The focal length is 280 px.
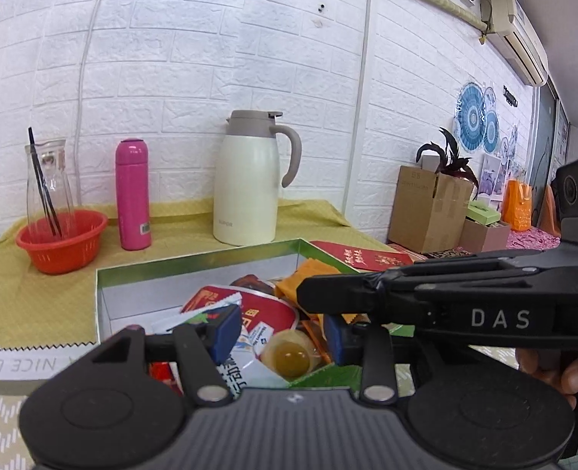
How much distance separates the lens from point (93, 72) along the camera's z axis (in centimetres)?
38.8

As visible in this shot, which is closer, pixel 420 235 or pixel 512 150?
pixel 420 235

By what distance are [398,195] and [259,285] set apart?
2.283 ft

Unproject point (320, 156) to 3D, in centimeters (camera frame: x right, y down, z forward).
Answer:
(8.0, -20.0, 70.6)

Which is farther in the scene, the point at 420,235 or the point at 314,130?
the point at 420,235

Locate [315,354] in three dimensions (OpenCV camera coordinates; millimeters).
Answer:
(20, 92, 207)

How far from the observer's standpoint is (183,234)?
1.839 feet

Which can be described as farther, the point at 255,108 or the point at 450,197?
the point at 450,197

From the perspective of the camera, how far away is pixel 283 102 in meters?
0.61

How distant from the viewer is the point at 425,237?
78.8 cm

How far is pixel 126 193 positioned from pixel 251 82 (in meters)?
0.35

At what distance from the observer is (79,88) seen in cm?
38.4

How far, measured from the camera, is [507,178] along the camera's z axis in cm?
134.1

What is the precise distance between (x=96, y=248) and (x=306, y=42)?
63.2cm

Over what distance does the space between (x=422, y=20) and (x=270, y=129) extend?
74.8 cm

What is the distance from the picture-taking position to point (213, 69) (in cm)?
50.6

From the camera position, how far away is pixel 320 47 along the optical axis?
590 mm

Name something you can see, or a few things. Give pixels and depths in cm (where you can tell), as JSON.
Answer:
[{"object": "open box", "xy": [197, 260], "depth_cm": 32.6}, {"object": "bench", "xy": [40, 292]}, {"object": "red basket", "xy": [61, 239]}, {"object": "red-and-white packet", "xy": [258, 312], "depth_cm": 24.6}, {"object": "pink flask", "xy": [132, 196], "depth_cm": 44.5}, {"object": "cream jug", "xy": [250, 182], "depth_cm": 51.6}]
